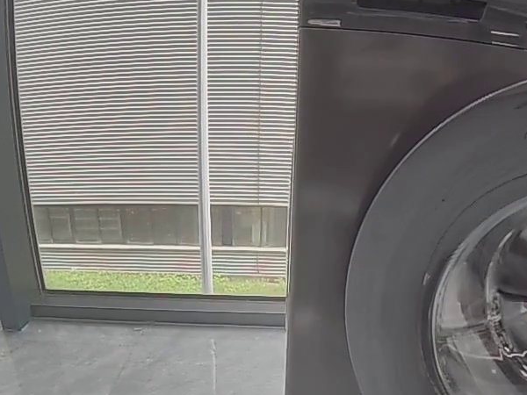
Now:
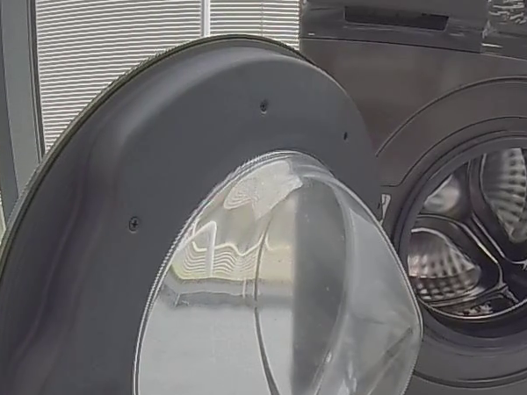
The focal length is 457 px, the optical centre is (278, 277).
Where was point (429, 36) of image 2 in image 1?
[460, 26]
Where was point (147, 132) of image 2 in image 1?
moved
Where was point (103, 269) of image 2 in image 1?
moved
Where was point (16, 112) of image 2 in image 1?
out of view
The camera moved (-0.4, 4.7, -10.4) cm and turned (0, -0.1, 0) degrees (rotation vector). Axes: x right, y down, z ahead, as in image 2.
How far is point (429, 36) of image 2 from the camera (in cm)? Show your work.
Match in image 1: (460, 26)
Lens distortion: too large to triangulate
Estimated depth ≈ 47.4 cm
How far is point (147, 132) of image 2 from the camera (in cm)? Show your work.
Match in image 1: it moved, so can't triangulate
Estimated depth ≈ 23.6 cm
